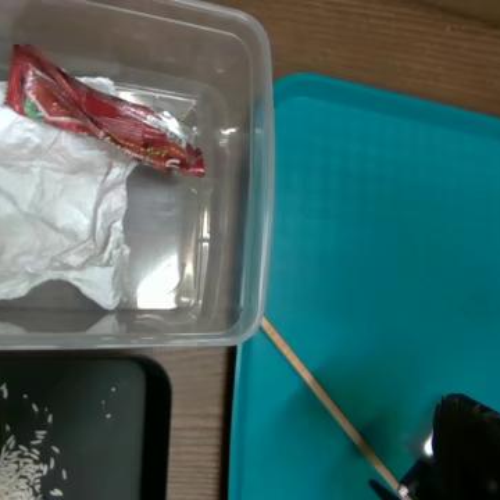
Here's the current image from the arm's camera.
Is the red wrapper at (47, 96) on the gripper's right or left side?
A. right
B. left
B
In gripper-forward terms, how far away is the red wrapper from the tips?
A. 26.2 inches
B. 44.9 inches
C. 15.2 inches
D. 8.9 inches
D
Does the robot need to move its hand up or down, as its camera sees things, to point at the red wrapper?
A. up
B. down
A
